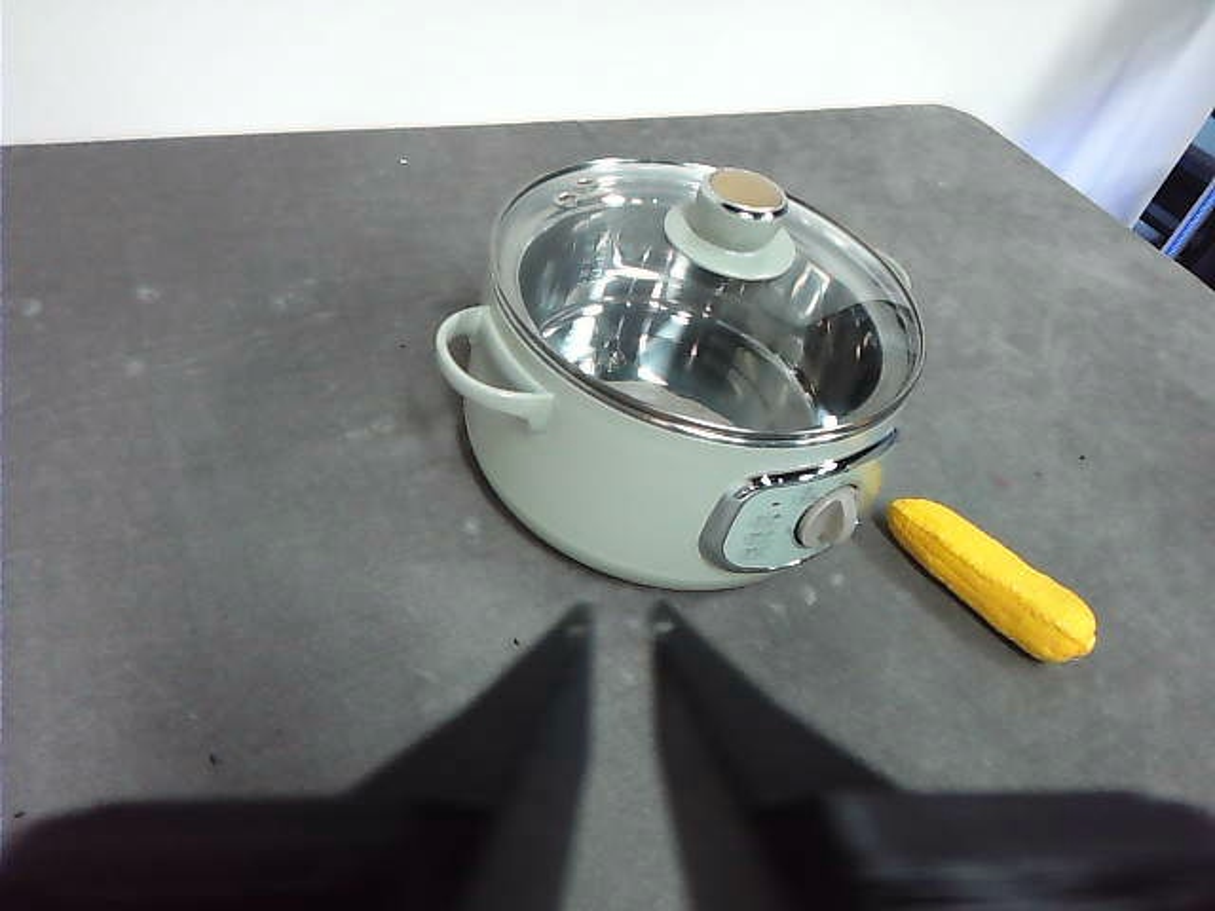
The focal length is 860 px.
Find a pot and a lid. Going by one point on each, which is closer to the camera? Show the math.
Pot: at (587, 484), depth ~ 42.1 cm
Lid: at (627, 287), depth ~ 54.4 cm
Compare the depths: 42.1 < 54.4
Closer: pot
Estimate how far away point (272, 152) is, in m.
0.717
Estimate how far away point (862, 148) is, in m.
0.952
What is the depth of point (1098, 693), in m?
0.501
